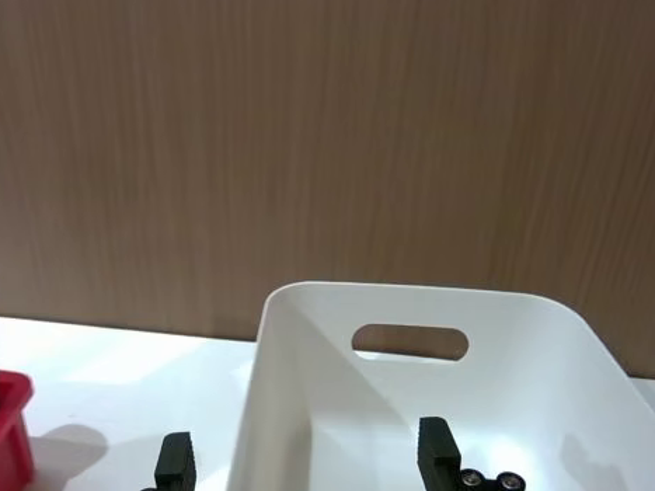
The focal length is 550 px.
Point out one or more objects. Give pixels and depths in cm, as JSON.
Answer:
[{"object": "white box", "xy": [408, 396], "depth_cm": 39.0}]

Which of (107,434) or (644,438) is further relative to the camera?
(107,434)

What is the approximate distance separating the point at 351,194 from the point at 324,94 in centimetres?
7.6

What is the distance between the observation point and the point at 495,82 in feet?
1.233

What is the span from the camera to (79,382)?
42.6 cm

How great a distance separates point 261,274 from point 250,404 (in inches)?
9.23

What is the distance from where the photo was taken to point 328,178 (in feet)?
1.362

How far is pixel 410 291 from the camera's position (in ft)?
1.173

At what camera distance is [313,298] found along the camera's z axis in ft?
1.164

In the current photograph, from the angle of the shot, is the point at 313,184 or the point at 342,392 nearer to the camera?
the point at 342,392

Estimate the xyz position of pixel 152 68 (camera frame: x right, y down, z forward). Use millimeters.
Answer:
(-125, -126, 390)

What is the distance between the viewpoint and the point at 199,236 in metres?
0.446

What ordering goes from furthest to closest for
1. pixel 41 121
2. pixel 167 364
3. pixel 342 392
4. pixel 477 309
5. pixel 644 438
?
pixel 167 364, pixel 41 121, pixel 342 392, pixel 477 309, pixel 644 438

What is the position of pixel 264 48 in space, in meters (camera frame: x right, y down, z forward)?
(-0.043, -0.134, 0.379)

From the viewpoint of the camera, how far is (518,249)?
427mm

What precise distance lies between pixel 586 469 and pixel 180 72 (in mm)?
359

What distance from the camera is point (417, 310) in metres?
0.362

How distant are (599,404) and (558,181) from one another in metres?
0.166
